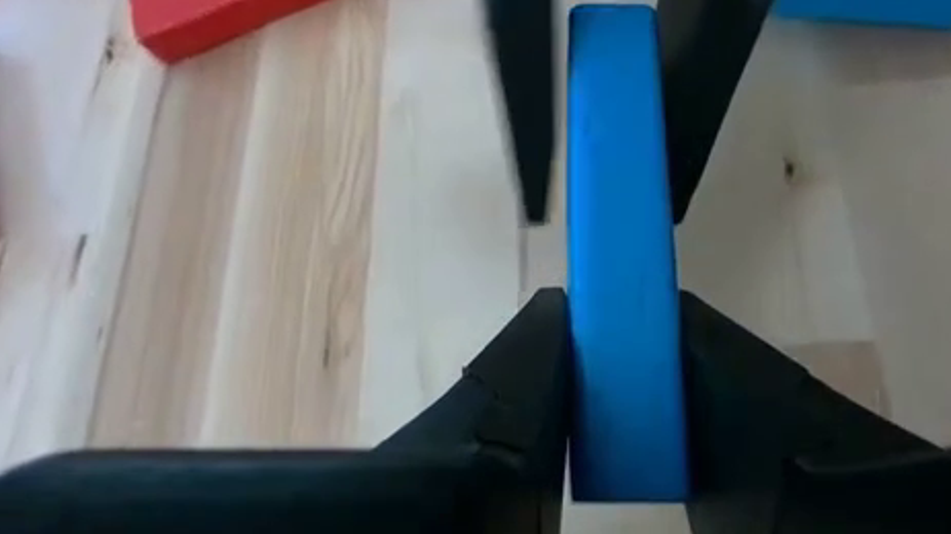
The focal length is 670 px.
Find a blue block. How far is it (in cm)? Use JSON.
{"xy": [629, 434], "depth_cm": 8.2}
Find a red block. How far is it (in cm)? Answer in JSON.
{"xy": [206, 5], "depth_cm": 21.7}
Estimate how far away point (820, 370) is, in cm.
16.5
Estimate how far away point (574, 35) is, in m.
0.107
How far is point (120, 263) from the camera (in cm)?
20.0
